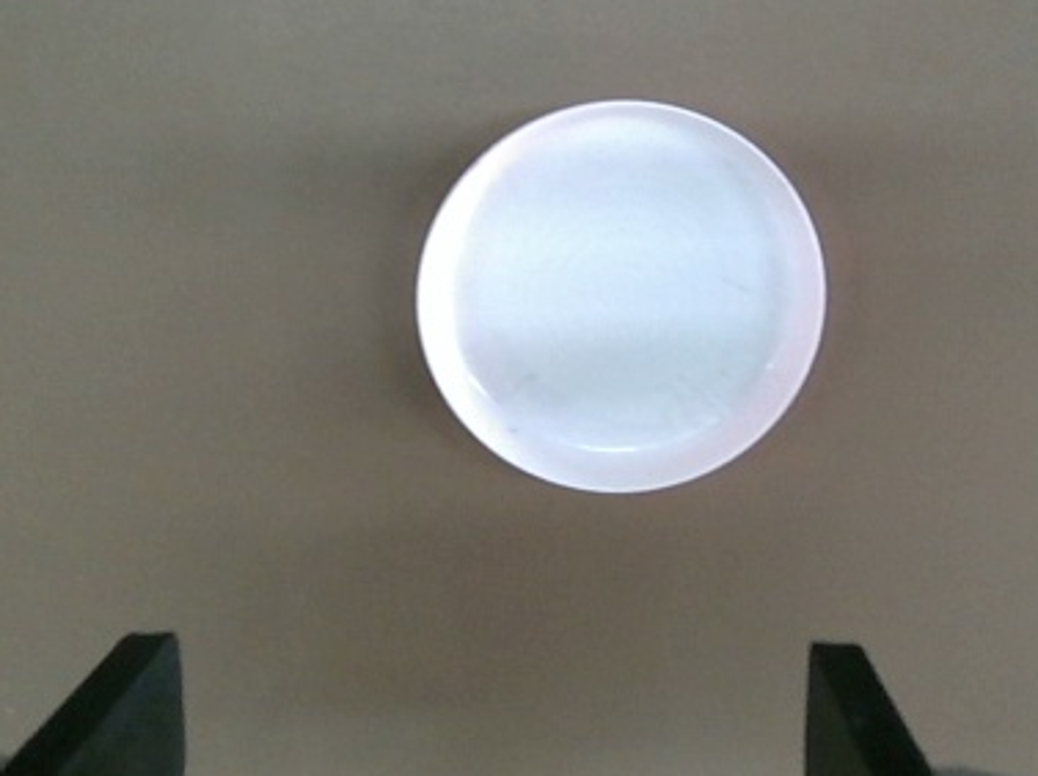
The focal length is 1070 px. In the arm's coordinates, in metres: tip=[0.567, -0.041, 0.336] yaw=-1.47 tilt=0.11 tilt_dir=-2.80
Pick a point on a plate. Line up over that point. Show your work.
Plate: at (618, 295)
Spot straight below the gripper: (522, 244)
Gap right in the image ≈ 0.045 m
Gap up in the image ≈ -0.026 m
Image right, in the arm's axes = (cos(yaw), sin(yaw)) = (cos(-1.47), sin(-1.47)) = (0.101, -0.995)
Image up, in the arm's axes = (-sin(yaw), cos(yaw)) = (0.995, 0.101)
Move = gap right · image right + gap up · image up = 0.045 · (0.101, -0.995) + (-0.026) · (0.995, 0.101) = (-0.021, -0.047) m
Target = tip + move = (0.567, -0.041) + (-0.021, -0.047) = (0.546, -0.088) m
Distance to move = √((-0.021)² + (-0.047)²) = 0.051 m
Lined up before moving (within 0.02 m)? 0.051 ≥ 0.02, so no
